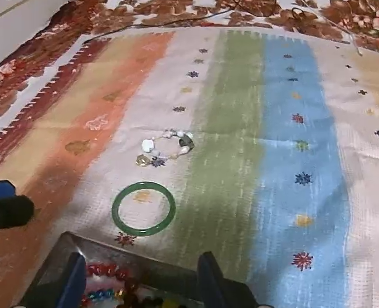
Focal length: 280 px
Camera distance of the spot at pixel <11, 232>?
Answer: ~291 mm
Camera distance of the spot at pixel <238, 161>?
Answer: ~360 mm
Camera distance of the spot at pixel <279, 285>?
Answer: ~235 mm
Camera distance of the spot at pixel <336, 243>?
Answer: ~259 mm
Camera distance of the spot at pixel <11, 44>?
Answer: ~838 mm
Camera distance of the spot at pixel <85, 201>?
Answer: ~327 mm
